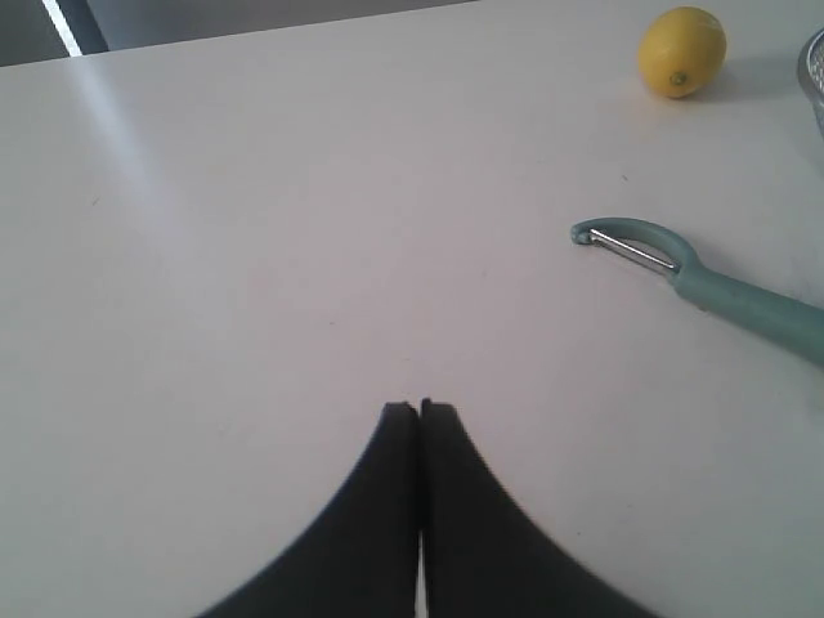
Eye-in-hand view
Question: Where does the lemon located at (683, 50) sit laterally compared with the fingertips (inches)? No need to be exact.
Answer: right by 7in

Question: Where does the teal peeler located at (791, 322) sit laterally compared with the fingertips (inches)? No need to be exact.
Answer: right by 6in

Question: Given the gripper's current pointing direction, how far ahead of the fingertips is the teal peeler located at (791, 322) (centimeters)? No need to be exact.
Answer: 15cm

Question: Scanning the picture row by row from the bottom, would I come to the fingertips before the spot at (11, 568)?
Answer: no

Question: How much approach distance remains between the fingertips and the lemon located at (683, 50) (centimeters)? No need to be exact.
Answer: 35cm

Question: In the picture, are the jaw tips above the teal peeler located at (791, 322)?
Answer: no

